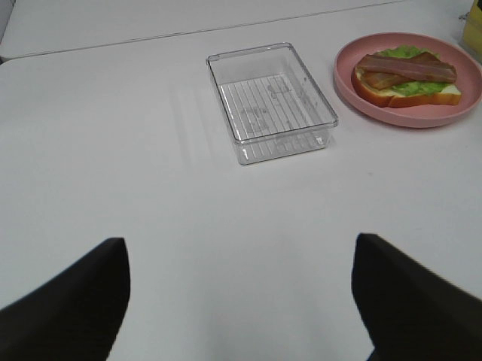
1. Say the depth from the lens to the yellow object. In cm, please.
Roughly 60.8 cm.
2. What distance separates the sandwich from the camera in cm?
About 53.7 cm from the camera.
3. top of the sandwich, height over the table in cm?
Its top is 3.5 cm up.
